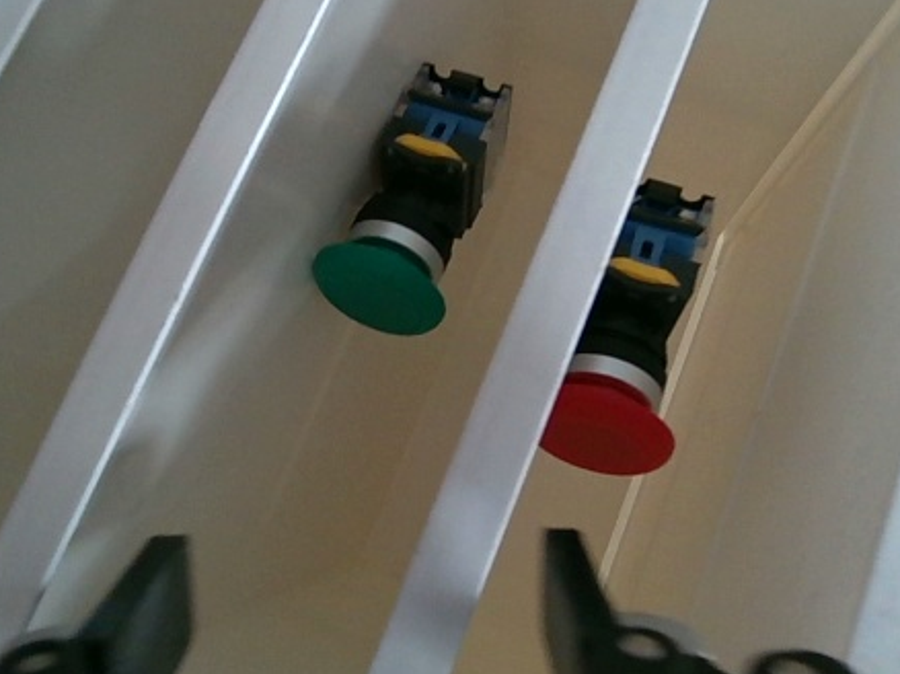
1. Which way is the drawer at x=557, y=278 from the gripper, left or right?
right
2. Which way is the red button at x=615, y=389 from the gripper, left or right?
right
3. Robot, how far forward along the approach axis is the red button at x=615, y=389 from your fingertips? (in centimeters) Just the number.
5.4
